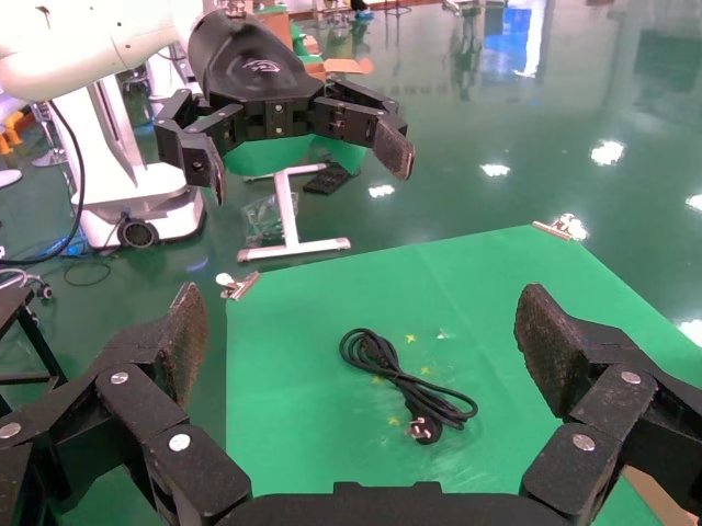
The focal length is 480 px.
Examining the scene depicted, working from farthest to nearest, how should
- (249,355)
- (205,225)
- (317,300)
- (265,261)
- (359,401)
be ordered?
(205,225)
(265,261)
(317,300)
(249,355)
(359,401)

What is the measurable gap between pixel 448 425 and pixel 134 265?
194.1 cm

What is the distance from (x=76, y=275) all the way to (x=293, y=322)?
1.797 meters

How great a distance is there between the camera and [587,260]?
0.785m

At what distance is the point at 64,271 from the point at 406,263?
1913 millimetres

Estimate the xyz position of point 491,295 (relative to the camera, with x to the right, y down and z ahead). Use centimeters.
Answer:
(20.9, 4.8, 72.3)

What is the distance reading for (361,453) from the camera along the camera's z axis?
0.511 m

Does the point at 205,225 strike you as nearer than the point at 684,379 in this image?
No

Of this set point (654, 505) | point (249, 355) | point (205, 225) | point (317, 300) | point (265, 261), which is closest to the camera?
point (654, 505)

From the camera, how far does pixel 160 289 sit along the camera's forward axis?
1.988 metres

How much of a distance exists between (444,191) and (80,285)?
66.13 inches

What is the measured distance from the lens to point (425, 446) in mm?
513

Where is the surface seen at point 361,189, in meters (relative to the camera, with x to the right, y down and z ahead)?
(0.050, -0.382, 2.486)

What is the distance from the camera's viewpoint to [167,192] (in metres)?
2.143

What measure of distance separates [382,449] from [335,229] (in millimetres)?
1706

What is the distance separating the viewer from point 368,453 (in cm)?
51.1

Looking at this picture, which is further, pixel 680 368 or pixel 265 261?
pixel 265 261

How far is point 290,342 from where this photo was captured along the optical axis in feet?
2.151

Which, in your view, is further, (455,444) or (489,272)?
(489,272)

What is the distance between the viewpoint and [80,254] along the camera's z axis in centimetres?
221.6

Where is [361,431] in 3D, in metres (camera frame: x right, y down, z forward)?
(0.011, 0.189, 0.534)

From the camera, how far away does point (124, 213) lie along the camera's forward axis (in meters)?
2.116

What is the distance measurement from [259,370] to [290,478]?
16.0 centimetres
